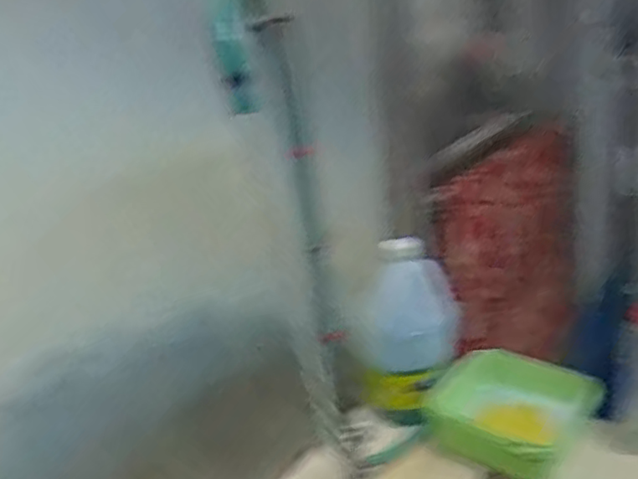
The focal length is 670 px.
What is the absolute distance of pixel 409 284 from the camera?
1.07 metres

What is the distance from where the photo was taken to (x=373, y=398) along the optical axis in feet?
3.72

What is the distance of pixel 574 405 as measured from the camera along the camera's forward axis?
111.4 centimetres

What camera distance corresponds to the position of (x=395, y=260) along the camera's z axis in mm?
1043

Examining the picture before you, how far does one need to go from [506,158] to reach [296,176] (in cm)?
124.3

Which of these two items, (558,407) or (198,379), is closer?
(198,379)

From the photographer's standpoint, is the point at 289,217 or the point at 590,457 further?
the point at 590,457

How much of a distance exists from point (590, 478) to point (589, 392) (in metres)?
0.15

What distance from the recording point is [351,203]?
3.509 feet

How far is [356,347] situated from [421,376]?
0.12m

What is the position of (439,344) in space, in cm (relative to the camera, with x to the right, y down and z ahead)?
(20.0, 17.4, 110.3)

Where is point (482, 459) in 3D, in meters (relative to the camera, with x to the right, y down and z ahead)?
(0.250, 0.335, 1.019)

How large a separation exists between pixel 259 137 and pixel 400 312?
18.89 inches

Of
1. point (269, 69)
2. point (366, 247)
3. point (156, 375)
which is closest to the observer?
point (269, 69)

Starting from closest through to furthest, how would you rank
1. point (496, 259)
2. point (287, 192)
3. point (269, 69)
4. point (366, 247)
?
point (269, 69), point (287, 192), point (366, 247), point (496, 259)

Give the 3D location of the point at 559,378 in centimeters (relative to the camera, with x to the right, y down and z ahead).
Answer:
(41.0, 23.8, 113.8)

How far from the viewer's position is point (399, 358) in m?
1.12

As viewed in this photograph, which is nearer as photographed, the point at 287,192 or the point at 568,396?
the point at 287,192

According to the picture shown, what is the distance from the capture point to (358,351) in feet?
3.68

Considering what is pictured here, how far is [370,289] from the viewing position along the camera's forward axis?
106.5 centimetres

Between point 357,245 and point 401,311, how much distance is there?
0.14 metres

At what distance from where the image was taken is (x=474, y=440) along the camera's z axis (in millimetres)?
1005

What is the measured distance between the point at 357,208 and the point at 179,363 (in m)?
0.40
